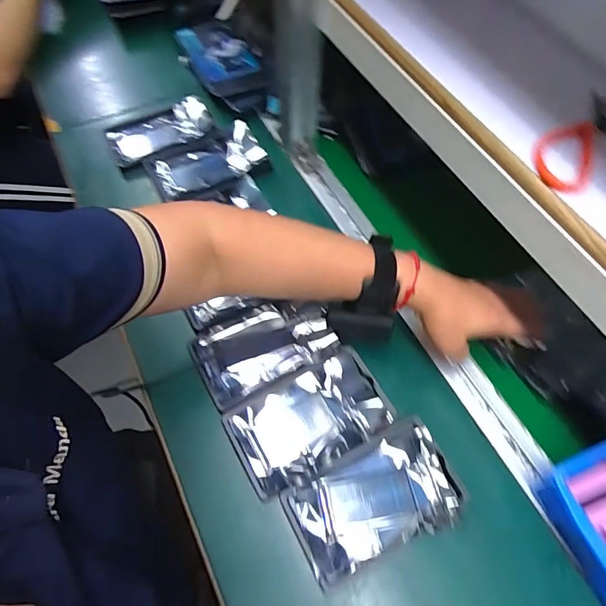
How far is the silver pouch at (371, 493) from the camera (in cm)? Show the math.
Opposite edges: (297, 539), (445, 462)
True size: about 15.8 cm
Apparent size = sqrt((445 - 297)^2 + (539 - 462)^2) = 167 px
Focal length: about 440 px
Depth = focal length * true size / apparent size = 440 * 15.8 / 167 = 41.6 cm
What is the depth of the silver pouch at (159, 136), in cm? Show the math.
Opposite edges: (112, 153), (209, 112)
True size: about 15.6 cm
Apparent size = sqrt((209 - 112)^2 + (153 - 112)^2) = 105 px
Depth = focal length * true size / apparent size = 440 * 15.6 / 105 = 65.4 cm
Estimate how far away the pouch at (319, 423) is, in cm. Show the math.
Opposite edges: (240, 461), (375, 383)
True size: about 16.1 cm
Apparent size = sqrt((375 - 240)^2 + (461 - 383)^2) = 156 px
Depth = focal length * true size / apparent size = 440 * 16.1 / 156 = 45.4 cm
